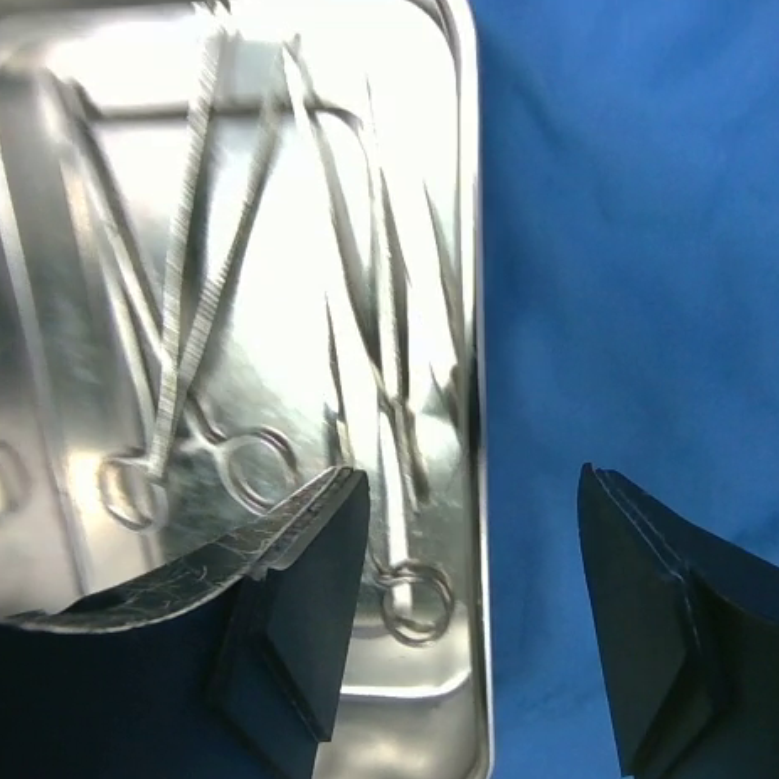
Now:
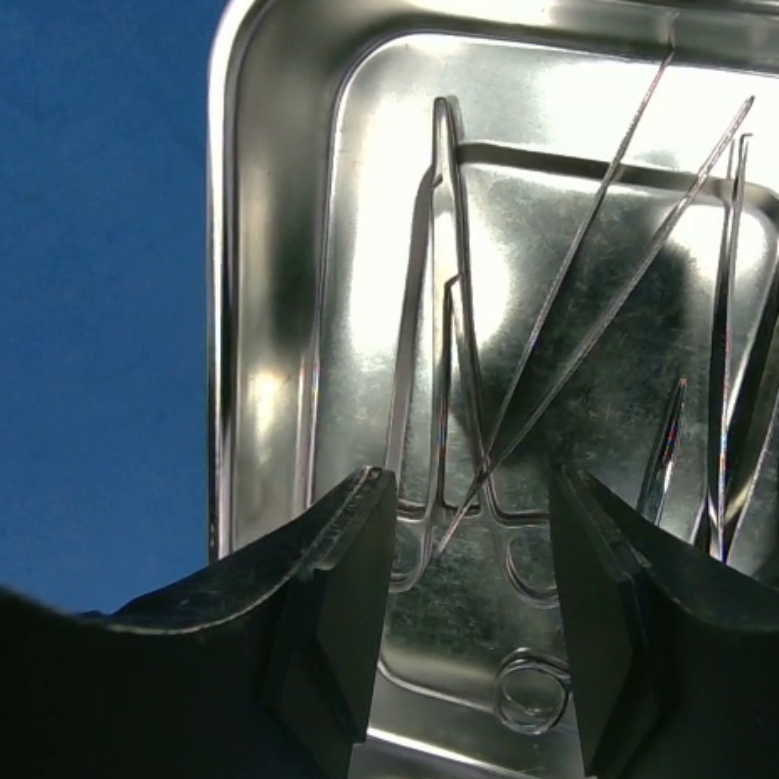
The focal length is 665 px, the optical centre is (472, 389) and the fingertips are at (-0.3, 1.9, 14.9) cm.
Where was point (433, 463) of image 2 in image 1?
[151, 406]
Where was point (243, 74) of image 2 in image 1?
out of view
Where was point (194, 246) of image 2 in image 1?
out of view
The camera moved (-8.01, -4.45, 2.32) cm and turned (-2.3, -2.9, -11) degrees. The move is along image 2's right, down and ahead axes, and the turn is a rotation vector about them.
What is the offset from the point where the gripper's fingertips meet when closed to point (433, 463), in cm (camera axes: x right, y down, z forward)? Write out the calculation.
Match in image 1: (151, 406)
Lens distortion: small
Without the rotation = (151, 406) rotated by (2.3, 2.9, 11) degrees = (196, 322)
Shift in x = 196 - 433 = -237 px
Pixels from centre = 196 - 472 = -276 px
Depth = (focal length * move right - pixels from centre * move ahead) / shift = (665 * (-8.01) - (-276) * 2.32) / (-237) = (-5326.65 - (-640.32)) / (-237) = -4686.33 / (-237) = 19.8 cm
Right of the camera = (x - centre x) * depth / focal length = (433 - 472) * 19.8 / 665 = -1.2 cm
Down from the camera = (y - centre y) * depth / focal length = (463 - 389) * 19.8 / 665 = 2.2 cm
Offset = (right, down, depth) - fingertips = (-1.2, 2.2, 19.8) - (-0.3, 1.9, 14.9) = (-0.9, 0.3, 4.9) cm
Between the fingers? no
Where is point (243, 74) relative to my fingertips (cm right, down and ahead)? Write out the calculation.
Match in image 1: out of view, so can't triangulate
Depth ≈ 13.1 cm
Right of the camera = (x - centre x) * depth / focal length = (243 - 472) * 13.1 / 665 = -4.5 cm
Down from the camera = (y - centre y) * depth / focal length = (74 - 389) * 13.1 / 665 = -6.2 cm
Offset = (right, down, depth) - fingertips = (-4.5, -6.2, 13.1) - (-0.3, 1.9, 14.9) = (-4.2, -8.1, -1.8) cm
Between the fingers? no
